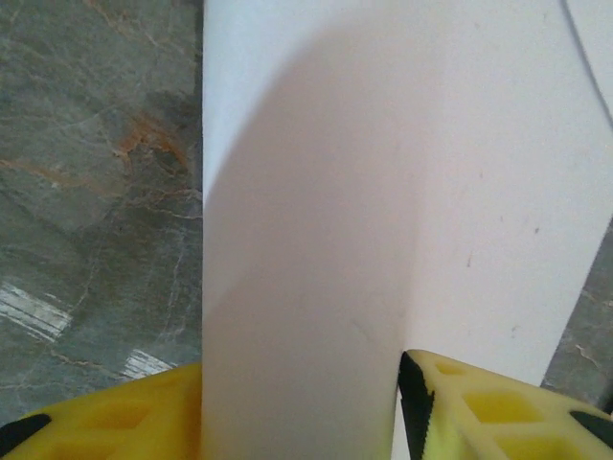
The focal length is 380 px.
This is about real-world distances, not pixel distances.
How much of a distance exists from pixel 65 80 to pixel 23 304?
0.057m

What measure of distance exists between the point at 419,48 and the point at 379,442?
0.107m

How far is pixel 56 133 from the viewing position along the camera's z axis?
90 millimetres

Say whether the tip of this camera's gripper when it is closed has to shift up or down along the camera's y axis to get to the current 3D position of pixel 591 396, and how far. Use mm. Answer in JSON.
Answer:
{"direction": "down", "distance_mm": 46}

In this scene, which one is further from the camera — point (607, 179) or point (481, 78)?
point (607, 179)

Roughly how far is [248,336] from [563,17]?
14.5cm

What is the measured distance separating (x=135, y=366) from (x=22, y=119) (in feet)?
0.234

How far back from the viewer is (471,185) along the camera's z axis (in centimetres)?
13.0

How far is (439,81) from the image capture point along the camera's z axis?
0.116 metres

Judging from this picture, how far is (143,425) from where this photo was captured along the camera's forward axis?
62 mm

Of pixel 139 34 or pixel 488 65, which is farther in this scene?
pixel 488 65

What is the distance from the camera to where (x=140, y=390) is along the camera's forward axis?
0.074 metres

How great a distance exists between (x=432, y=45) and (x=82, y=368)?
138mm

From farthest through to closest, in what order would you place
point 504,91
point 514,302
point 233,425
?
1. point 514,302
2. point 504,91
3. point 233,425

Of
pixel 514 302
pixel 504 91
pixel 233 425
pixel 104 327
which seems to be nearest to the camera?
pixel 233 425

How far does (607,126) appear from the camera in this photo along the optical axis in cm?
14.4

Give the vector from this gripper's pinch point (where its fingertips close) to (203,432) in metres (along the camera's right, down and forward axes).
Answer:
(-0.023, 0.010, -0.010)

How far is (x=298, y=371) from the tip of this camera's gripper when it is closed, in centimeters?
1.4

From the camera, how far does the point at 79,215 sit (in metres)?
0.096

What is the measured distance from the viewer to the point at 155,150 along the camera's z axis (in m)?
0.098

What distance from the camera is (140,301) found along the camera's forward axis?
10.5 centimetres

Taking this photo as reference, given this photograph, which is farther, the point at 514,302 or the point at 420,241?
the point at 514,302

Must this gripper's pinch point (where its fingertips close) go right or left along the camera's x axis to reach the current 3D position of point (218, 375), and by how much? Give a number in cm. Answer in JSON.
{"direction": "left", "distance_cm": 1.9}

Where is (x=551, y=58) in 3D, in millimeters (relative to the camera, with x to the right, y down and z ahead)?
(86, -59, 129)

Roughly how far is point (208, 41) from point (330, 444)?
0.328 ft

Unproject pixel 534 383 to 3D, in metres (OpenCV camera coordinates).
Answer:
(0.104, 0.068, 0.167)

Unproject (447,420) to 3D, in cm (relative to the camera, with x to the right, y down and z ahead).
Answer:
(2.4, 3.2, 6.3)
